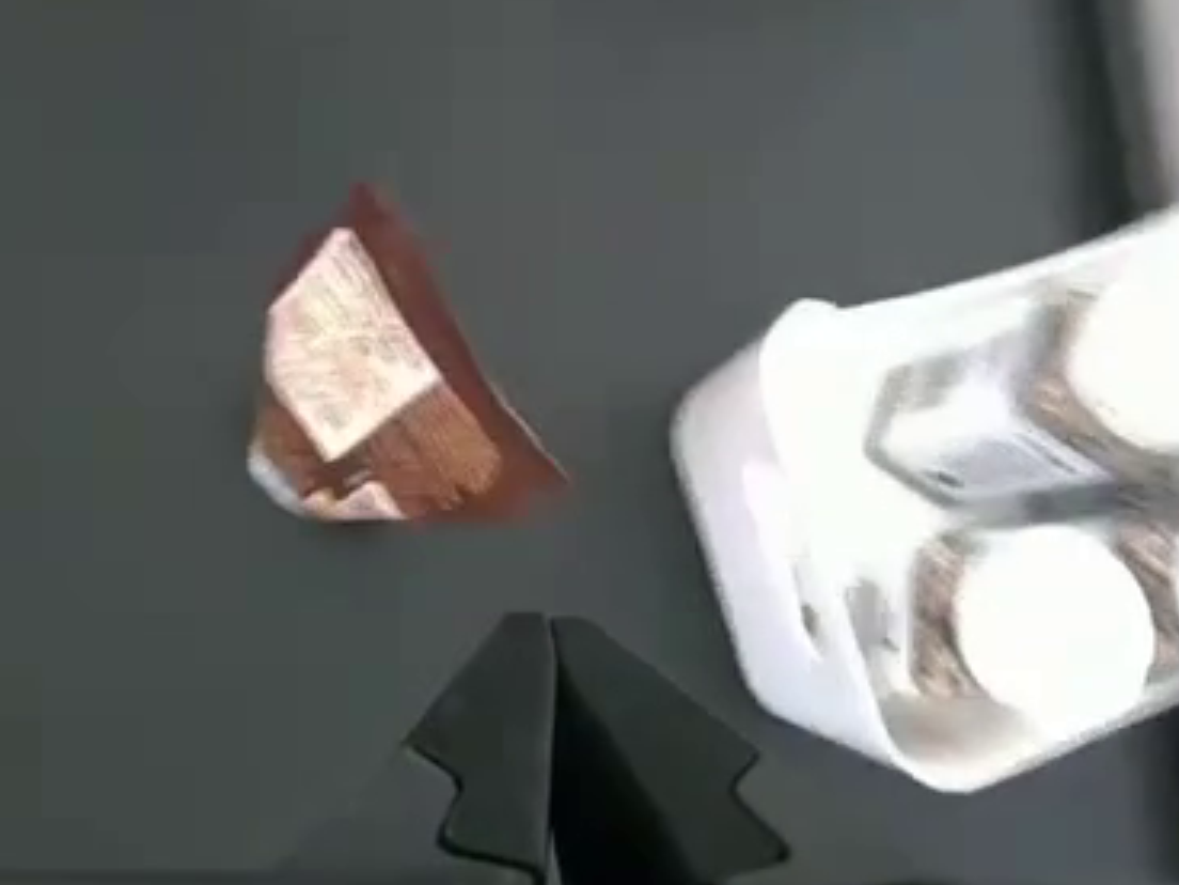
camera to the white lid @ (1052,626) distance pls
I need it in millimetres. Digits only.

257

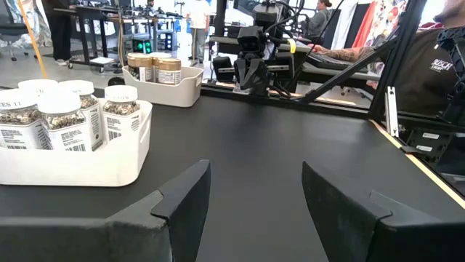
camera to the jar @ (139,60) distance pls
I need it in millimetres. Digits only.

586

